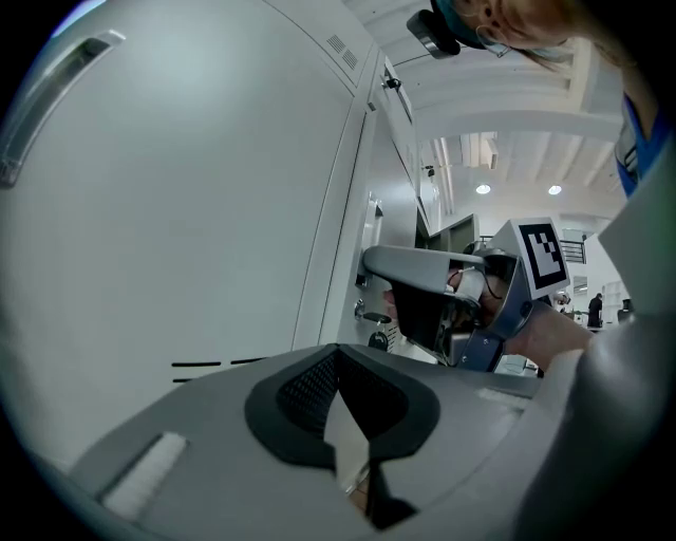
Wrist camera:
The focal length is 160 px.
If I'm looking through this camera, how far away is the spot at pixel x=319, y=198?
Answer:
The distance from the camera to the spot at pixel x=319, y=198 is 0.132 m.
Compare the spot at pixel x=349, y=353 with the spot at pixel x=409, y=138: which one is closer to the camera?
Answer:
In the depth comparison of the spot at pixel x=349, y=353 and the spot at pixel x=409, y=138, the closer one is the spot at pixel x=349, y=353.
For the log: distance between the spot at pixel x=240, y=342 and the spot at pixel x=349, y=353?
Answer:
distance from the spot at pixel x=240, y=342 to the spot at pixel x=349, y=353 is roughly 0.070 m
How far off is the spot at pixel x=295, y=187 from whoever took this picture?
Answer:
The range from the camera to the spot at pixel x=295, y=187 is 0.112 m.
